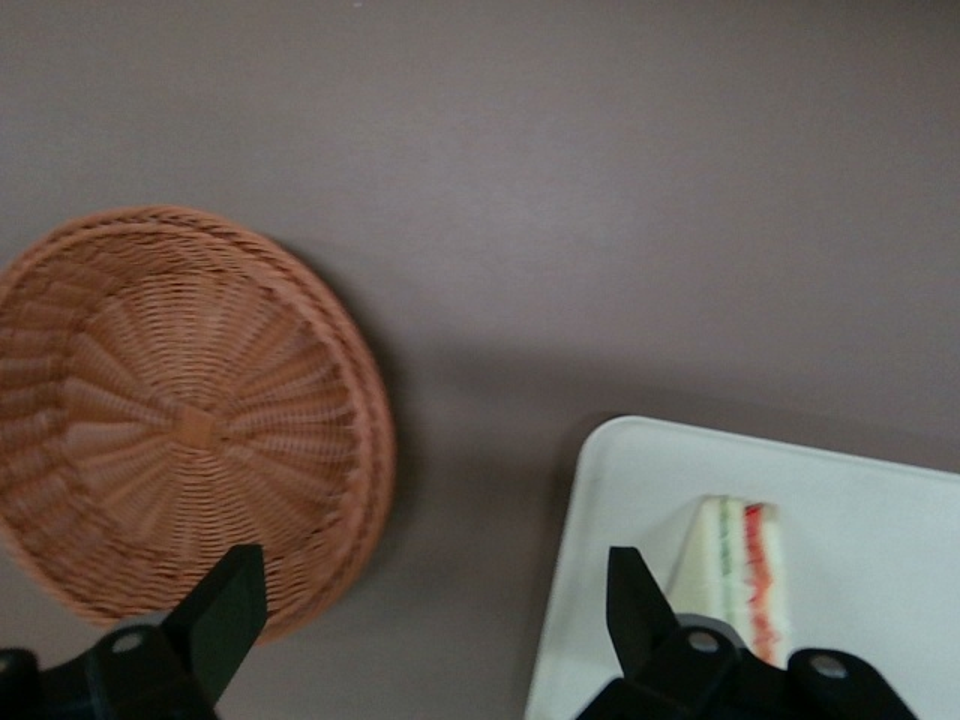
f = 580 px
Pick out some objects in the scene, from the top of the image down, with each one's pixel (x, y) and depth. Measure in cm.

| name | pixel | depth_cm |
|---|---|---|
| round wicker basket | [179, 389] | 40.6 |
| white tray | [872, 548] | 39.4 |

